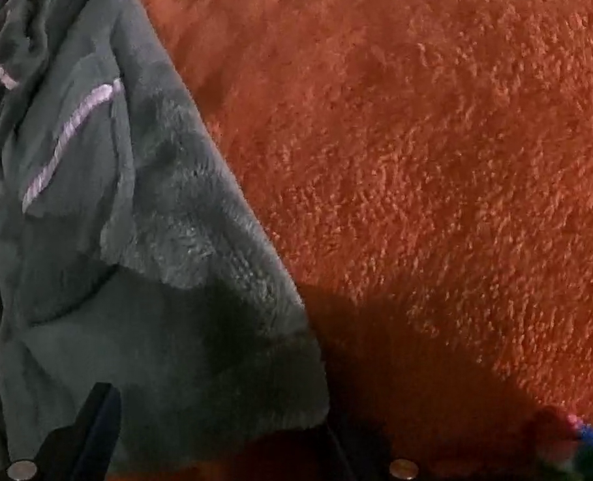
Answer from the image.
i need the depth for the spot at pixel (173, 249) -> around 14.2 cm
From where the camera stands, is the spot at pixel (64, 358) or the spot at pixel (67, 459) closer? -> the spot at pixel (67, 459)
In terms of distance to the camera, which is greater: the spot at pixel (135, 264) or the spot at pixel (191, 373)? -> the spot at pixel (135, 264)
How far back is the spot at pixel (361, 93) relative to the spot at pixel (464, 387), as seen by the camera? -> around 3.5 cm
